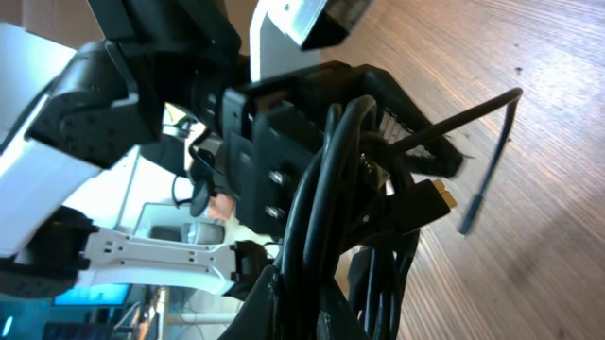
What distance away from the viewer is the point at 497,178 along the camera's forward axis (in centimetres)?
32.4

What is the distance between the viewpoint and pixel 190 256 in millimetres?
430

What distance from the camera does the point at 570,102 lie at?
0.28 metres

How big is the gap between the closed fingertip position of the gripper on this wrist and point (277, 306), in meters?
0.02

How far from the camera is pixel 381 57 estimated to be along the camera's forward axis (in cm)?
53.4

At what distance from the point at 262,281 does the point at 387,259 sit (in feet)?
0.23

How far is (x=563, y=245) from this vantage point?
26.6cm

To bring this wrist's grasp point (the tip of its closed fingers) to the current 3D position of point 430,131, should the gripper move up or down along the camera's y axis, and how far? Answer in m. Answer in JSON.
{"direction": "up", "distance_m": 0.055}

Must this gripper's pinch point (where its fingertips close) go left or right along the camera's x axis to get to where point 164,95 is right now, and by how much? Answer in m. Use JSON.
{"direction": "left", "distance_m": 0.088}

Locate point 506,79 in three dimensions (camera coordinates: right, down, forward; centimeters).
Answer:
(23.2, -10.0, 34.0)

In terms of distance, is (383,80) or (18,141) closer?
(383,80)

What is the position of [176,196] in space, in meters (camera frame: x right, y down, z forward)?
(-1.293, 0.293, 3.214)

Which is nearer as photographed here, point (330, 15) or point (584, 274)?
point (330, 15)

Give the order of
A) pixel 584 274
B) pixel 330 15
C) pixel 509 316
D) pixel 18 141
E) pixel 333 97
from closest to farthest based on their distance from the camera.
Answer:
pixel 330 15
pixel 333 97
pixel 18 141
pixel 584 274
pixel 509 316

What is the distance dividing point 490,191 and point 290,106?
0.29 metres

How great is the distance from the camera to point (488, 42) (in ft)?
1.21

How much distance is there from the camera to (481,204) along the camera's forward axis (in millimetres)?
333

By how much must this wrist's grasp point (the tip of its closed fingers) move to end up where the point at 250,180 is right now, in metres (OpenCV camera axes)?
(-0.022, -0.029, 0.047)

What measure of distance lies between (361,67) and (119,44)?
14.6cm

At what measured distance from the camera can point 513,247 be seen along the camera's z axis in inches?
11.71

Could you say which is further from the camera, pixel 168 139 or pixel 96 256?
pixel 168 139

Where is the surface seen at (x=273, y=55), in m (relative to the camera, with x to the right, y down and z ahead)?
(-0.014, -0.063, 0.169)

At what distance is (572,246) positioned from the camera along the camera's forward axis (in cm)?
26.1

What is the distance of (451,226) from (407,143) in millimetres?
255

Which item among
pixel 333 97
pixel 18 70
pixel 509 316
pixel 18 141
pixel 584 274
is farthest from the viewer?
pixel 18 70

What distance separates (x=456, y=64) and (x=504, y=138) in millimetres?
129

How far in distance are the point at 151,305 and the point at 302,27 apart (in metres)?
1.92
